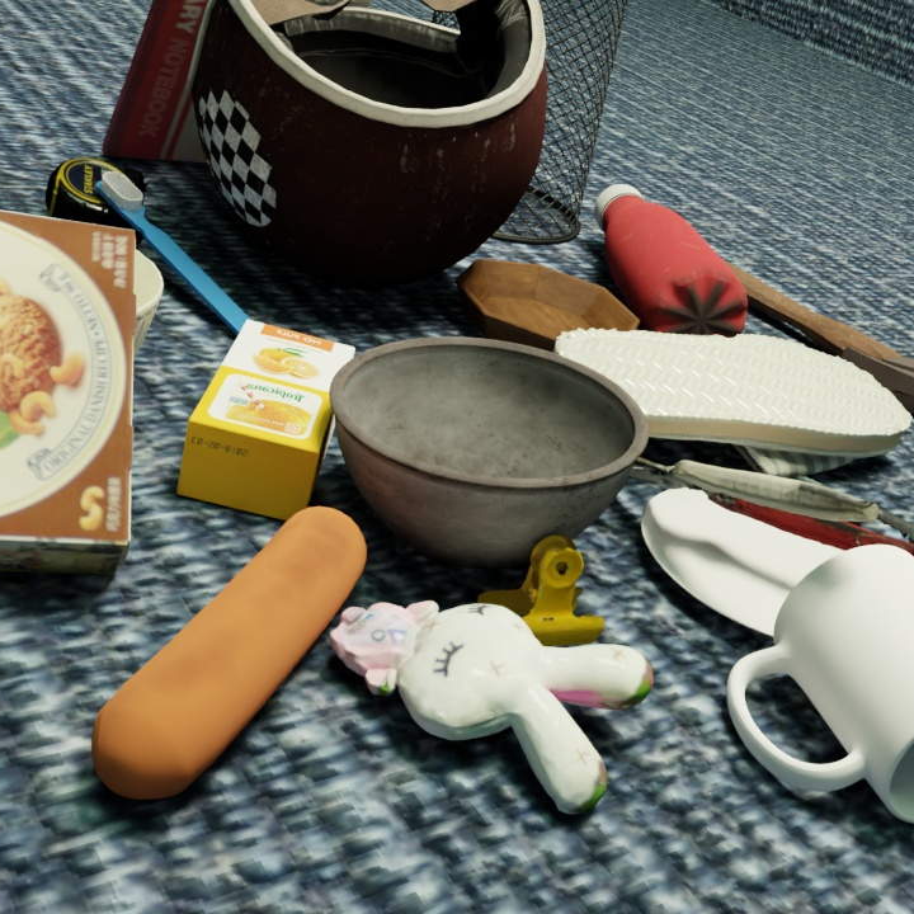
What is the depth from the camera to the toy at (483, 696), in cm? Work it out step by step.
Opposite edges: (330, 643), (605, 765)
Actual span parallel to the image plane ≈ 11.5 cm
Span in the image = √((605 − 330)² + (765 − 643)²) = 301 px
Focal length ≈ 1160 px
Distance = focal length × actual span ÷ span in the image = 1160 × 11.5 ÷ 301 = 44.3 cm
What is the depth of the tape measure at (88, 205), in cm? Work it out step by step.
Opposite edges: (46, 189), (144, 189)
Actual span parallel to the image plane ≈ 6.3 cm
Span in the image = 144 − 46 = 98 px
Distance = focal length × actual span ÷ span in the image = 1160 × 6.3 ÷ 98 = 74.6 cm
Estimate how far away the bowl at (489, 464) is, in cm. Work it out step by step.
Opposite edges: (334, 430), (648, 430)
Actual span parallel to the image plane ≈ 14.7 cm
Span in the image = 648 − 334 = 314 px
Distance = focal length × actual span ÷ span in the image = 1160 × 14.7 ÷ 314 = 54.3 cm
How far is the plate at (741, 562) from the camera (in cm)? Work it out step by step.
Opposite edges: (644, 509), (807, 575)
Actual span parallel to the image plane ≈ 9.0 cm
Span in the image = √((807 − 644)² + (575 − 509)²) = 176 px
Distance = focal length × actual span ÷ span in the image = 1160 × 9.0 ÷ 176 = 59.3 cm
